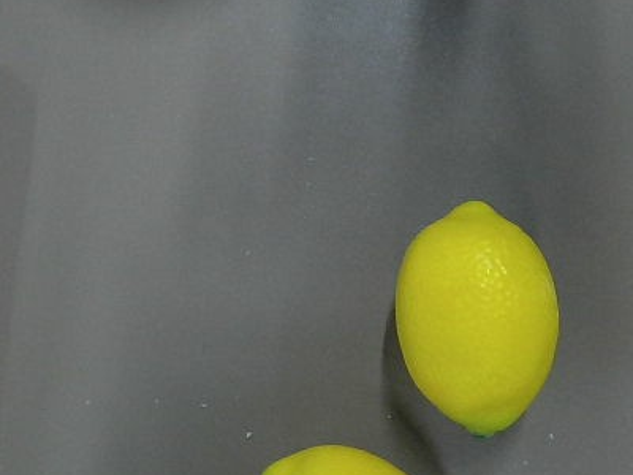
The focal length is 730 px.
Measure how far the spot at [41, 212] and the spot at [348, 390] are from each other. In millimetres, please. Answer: Somewhere around 172 millimetres.
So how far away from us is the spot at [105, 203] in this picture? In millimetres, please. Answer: 354 millimetres from the camera.
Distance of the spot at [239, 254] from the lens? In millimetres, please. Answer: Somewhere near 350 millimetres.
